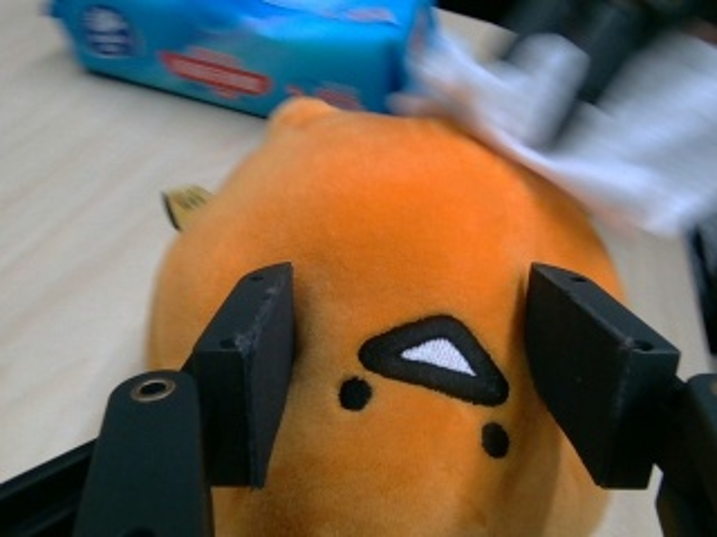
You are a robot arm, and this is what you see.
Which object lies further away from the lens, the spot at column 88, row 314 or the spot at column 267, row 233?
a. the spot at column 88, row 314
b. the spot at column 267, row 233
a.
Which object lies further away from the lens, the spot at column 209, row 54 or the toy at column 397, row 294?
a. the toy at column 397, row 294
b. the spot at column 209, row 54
b.
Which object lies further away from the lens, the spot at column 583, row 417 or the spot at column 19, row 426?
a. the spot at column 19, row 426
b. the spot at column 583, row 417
a.
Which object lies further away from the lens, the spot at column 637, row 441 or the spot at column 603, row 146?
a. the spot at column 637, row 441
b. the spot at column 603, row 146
b.
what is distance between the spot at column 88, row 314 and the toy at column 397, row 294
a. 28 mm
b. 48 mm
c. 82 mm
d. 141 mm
d.
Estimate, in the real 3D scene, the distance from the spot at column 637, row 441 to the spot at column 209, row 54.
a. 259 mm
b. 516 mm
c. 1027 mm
a.
